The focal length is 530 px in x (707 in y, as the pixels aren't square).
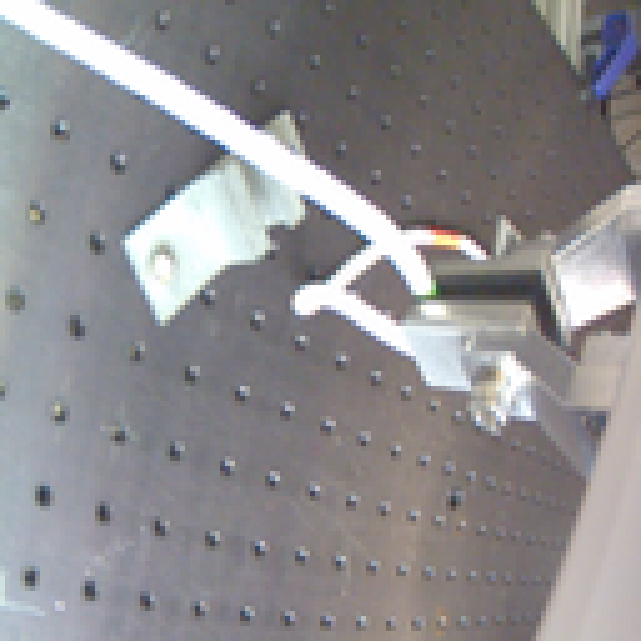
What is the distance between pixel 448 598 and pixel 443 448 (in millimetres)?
78

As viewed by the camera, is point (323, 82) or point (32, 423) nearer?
point (32, 423)

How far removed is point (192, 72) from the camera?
20.8 centimetres

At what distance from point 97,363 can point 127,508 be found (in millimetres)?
45

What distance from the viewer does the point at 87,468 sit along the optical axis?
18.5 centimetres

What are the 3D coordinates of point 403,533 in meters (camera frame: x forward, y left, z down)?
(0.287, -0.050, 0.091)

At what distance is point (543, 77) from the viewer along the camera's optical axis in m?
0.382

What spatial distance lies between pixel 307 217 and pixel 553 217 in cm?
24.3

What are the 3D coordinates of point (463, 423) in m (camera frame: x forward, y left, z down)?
(0.318, -0.092, 0.049)

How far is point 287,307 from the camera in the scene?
9.40 inches

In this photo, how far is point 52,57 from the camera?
17.3 centimetres

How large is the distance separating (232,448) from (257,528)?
32mm

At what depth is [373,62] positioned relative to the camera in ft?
0.882

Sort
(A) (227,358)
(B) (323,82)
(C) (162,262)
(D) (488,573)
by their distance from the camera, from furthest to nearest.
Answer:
(D) (488,573) → (B) (323,82) → (A) (227,358) → (C) (162,262)

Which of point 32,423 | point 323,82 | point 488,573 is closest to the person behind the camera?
point 32,423

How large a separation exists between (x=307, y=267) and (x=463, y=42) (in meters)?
0.170

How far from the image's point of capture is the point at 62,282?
179 mm

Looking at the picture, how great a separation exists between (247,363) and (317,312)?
1.62 inches

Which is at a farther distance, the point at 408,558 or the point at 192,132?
the point at 408,558

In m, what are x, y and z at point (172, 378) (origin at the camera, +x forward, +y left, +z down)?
(0.206, 0.058, 0.018)

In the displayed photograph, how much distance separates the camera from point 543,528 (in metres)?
0.389

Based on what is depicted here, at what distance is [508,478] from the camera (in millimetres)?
352

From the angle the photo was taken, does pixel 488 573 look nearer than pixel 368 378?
No
